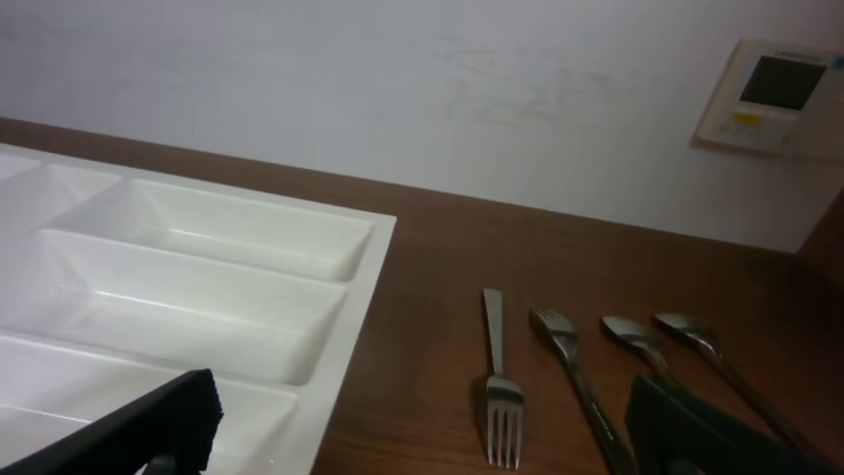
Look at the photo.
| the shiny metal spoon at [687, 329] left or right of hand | right |
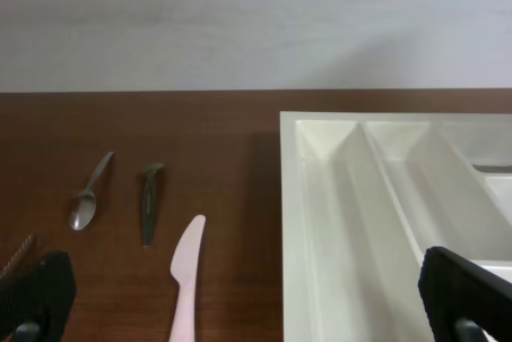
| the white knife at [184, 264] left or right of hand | left |
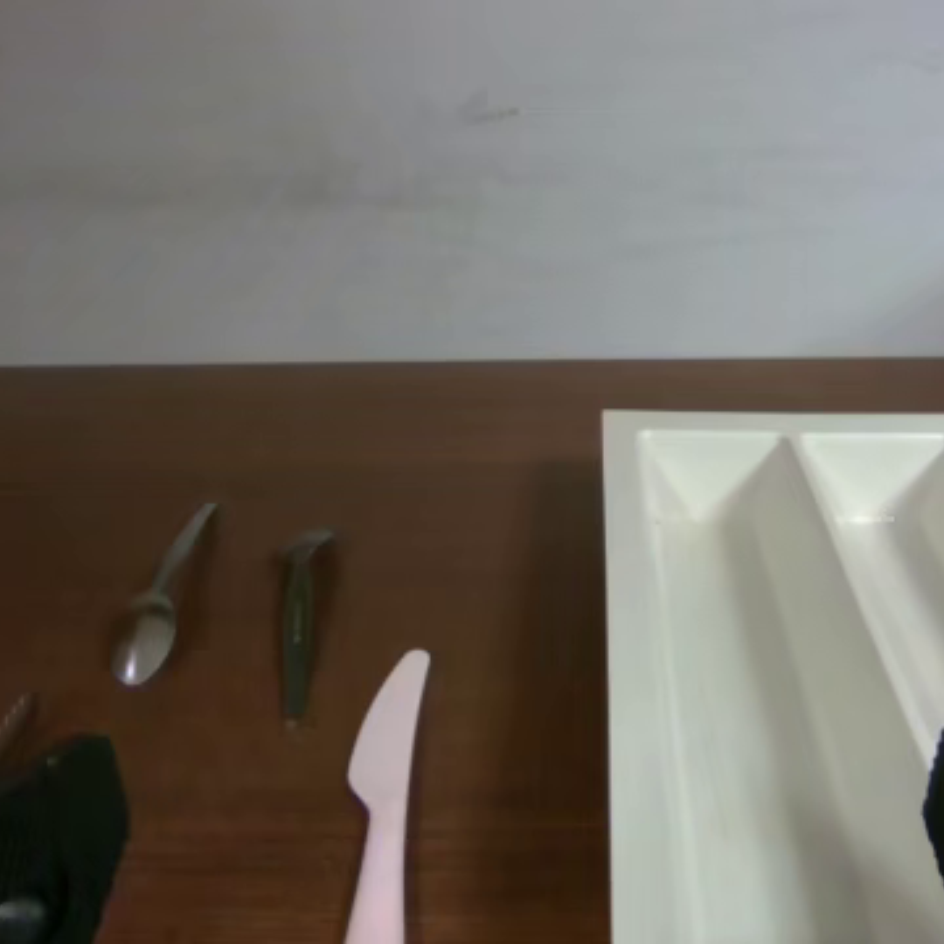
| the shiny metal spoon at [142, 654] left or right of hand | left |
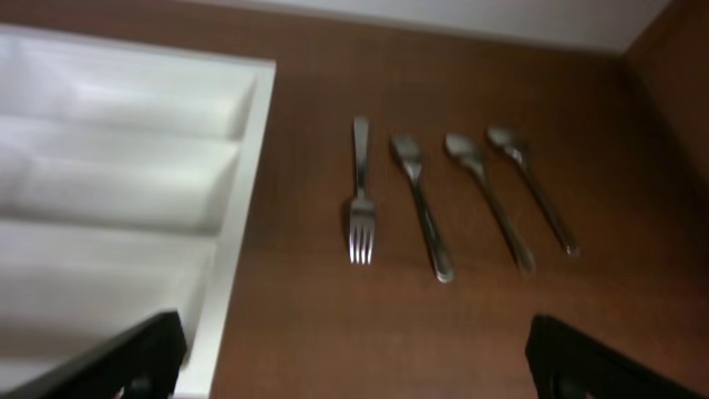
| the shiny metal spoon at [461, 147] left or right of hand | right |
